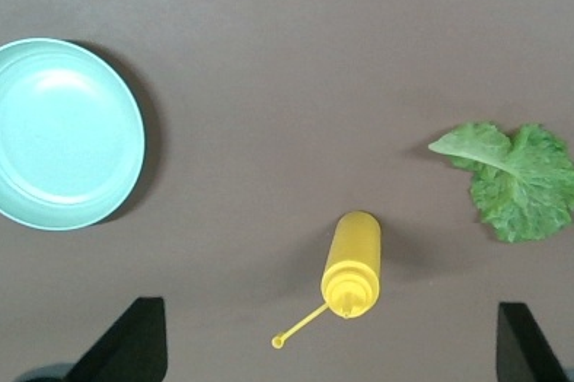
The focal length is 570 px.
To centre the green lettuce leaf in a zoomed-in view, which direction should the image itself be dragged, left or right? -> Left
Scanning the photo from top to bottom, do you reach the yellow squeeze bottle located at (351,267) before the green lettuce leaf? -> No
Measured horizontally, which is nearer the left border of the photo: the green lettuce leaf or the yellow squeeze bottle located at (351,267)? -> The yellow squeeze bottle
